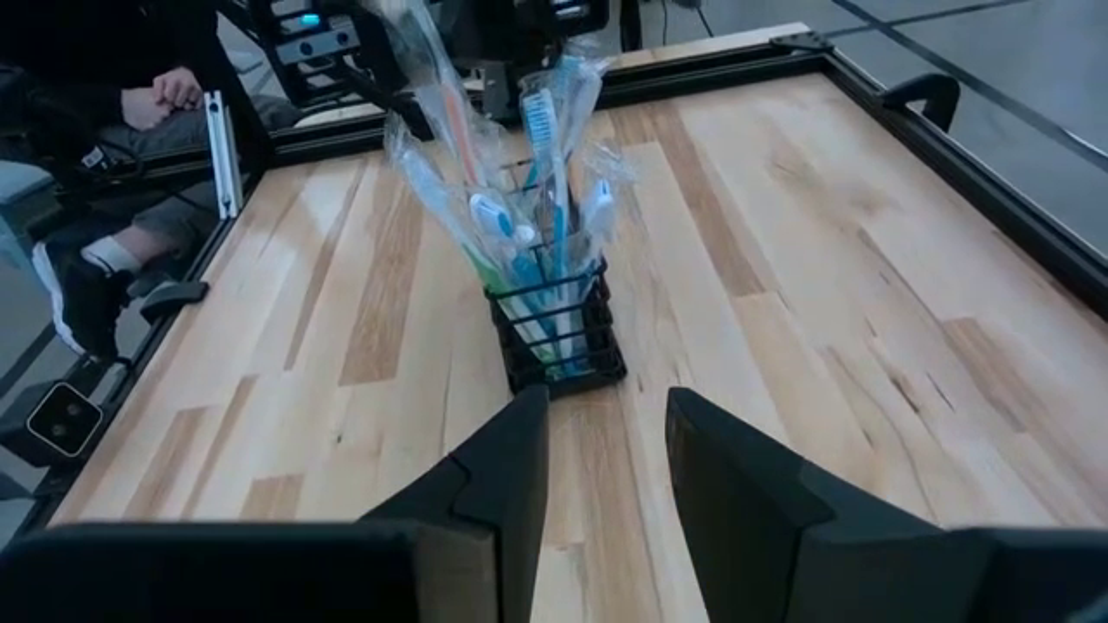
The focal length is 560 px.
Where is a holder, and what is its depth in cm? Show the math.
Location: (560, 372)
Edges: (503, 349), (612, 321)
Size in pixels = √((612 − 503)² + (349 − 321)²) = 113 px
Real size ≈ 7.4 cm
Distance = focal length × real size / size in pixels = 560 × 7.4 / 113 = 36.7 cm
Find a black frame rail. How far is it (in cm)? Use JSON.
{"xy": [802, 54], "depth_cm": 70.0}
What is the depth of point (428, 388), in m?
0.417
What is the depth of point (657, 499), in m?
0.328
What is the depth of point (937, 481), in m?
0.309
